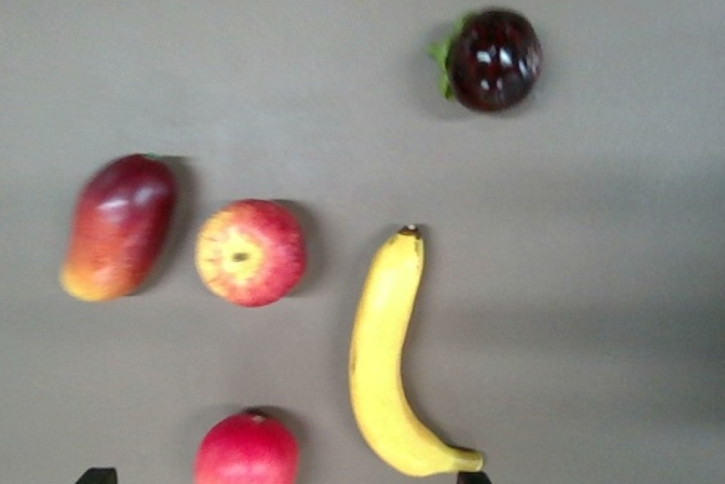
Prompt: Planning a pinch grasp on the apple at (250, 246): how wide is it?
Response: Probably around 72 millimetres.

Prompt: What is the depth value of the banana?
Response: Estimated at 411 millimetres.

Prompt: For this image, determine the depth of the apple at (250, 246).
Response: I'd say 373 millimetres.

